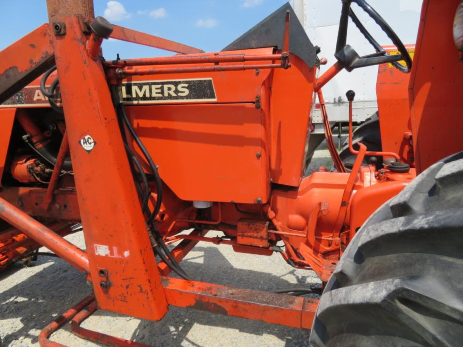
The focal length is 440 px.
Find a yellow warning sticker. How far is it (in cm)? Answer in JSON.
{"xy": [401, 61], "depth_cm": 271.6}
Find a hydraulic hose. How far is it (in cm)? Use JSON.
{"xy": [40, 140], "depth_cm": 182.6}
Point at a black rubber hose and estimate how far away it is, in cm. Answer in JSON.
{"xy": [149, 163], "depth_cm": 149.8}
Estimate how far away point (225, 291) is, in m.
1.446
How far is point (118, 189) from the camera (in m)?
1.379
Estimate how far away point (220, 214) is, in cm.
171.8
